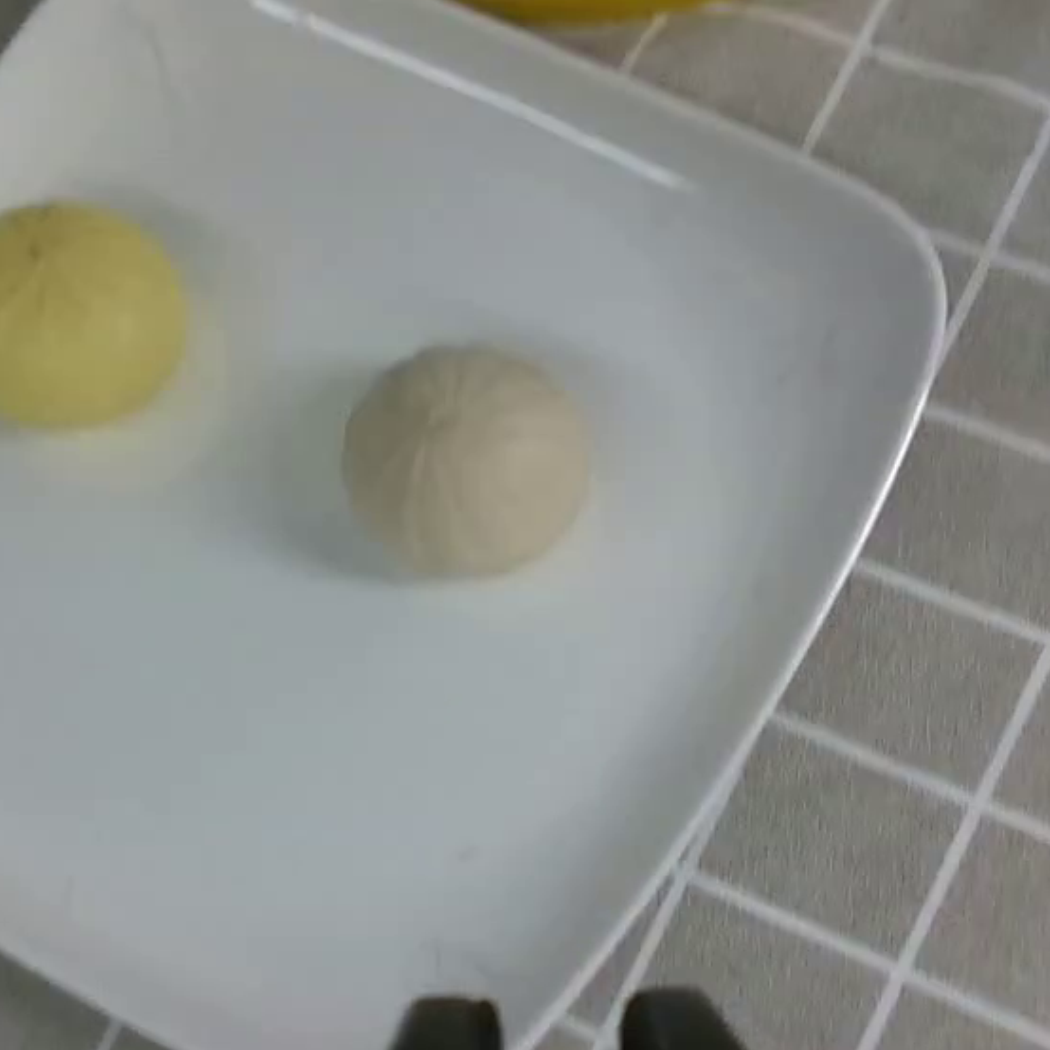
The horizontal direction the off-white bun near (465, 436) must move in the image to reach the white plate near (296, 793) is left.
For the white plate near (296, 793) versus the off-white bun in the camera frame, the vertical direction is down.
